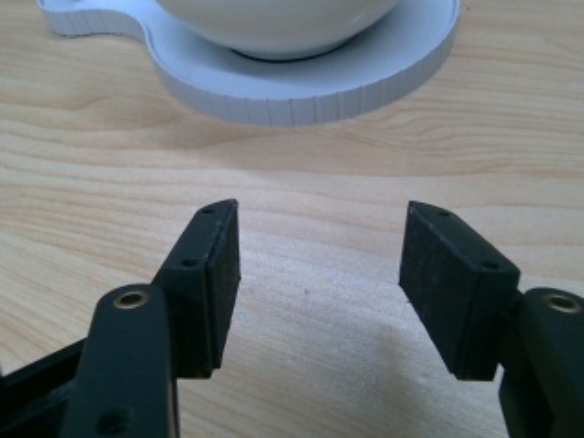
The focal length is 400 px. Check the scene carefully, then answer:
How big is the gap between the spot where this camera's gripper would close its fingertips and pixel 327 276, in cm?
2.8

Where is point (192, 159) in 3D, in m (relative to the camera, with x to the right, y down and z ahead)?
(-0.044, -0.026, 0.175)

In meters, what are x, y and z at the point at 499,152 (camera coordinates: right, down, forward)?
(0.084, -0.027, 0.161)

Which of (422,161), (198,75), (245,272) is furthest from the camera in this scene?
(198,75)

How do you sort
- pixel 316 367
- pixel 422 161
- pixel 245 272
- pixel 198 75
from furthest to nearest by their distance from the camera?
pixel 198 75 > pixel 422 161 > pixel 245 272 > pixel 316 367

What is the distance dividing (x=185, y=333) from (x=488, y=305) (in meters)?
0.057

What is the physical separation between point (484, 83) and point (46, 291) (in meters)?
0.205

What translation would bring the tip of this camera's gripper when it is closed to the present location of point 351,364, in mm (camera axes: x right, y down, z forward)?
(10, 37, 8)

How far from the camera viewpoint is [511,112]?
17.2cm

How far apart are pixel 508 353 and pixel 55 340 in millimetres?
135

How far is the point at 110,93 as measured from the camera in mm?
209

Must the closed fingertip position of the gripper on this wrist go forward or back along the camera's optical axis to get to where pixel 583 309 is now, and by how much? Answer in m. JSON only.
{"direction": "back", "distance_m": 0.047}

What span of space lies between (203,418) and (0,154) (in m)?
0.165

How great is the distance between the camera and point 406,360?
0.119 meters

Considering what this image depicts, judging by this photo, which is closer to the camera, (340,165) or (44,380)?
(44,380)

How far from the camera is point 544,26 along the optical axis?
205 millimetres

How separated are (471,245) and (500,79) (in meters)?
0.141

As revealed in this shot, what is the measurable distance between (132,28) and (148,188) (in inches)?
4.84

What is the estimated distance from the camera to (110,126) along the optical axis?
0.194 meters

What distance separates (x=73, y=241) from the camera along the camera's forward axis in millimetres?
156

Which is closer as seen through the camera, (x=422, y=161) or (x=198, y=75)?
(x=422, y=161)

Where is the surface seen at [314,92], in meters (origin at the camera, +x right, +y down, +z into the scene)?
(0.010, -0.055, 0.171)

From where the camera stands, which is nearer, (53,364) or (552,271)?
(53,364)

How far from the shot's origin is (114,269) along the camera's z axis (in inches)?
5.78

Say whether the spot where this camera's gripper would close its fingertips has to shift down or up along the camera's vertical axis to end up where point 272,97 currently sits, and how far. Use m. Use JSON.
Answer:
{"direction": "up", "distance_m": 0.059}

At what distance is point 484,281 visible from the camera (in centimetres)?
7.2

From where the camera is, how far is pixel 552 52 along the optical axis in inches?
7.60
